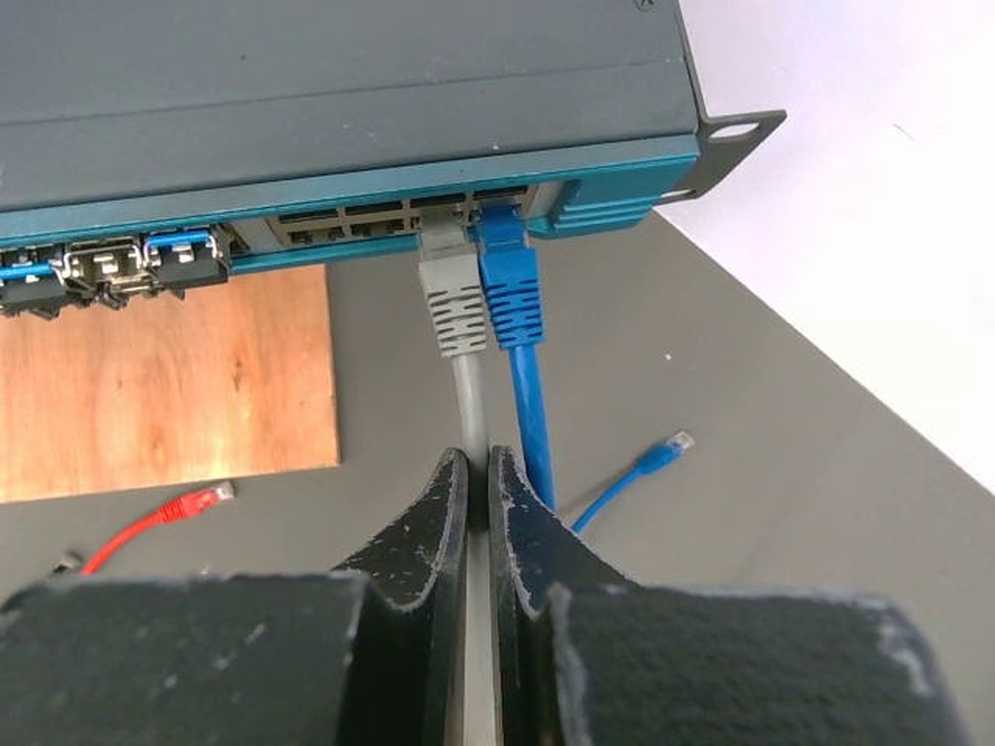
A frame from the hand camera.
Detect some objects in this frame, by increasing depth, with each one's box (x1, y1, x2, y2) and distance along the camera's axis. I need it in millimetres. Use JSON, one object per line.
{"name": "blue ethernet cable", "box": [477, 205, 555, 510], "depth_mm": 139}
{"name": "red ethernet cable", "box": [81, 480, 235, 575], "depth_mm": 377}
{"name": "wooden board", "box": [0, 267, 339, 502], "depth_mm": 391}
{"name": "blue ethernet cable", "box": [572, 432, 695, 533], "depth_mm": 427}

